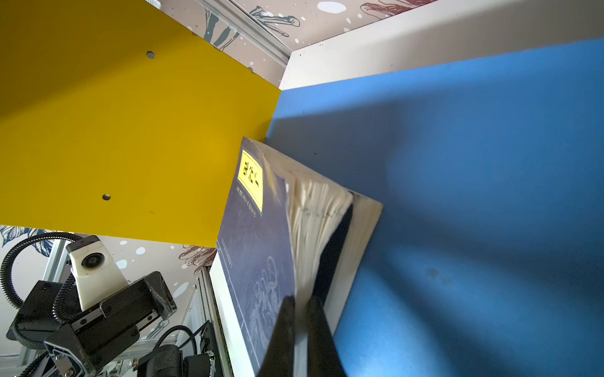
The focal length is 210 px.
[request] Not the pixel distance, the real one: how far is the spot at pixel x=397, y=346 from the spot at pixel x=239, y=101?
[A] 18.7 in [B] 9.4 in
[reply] [B] 9.4 in
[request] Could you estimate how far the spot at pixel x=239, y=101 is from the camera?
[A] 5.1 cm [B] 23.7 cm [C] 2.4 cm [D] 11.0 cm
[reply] [B] 23.7 cm
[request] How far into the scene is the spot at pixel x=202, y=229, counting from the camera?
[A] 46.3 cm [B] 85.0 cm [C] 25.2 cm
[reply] [C] 25.2 cm
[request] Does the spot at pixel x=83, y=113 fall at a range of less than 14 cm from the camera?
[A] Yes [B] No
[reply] [B] No
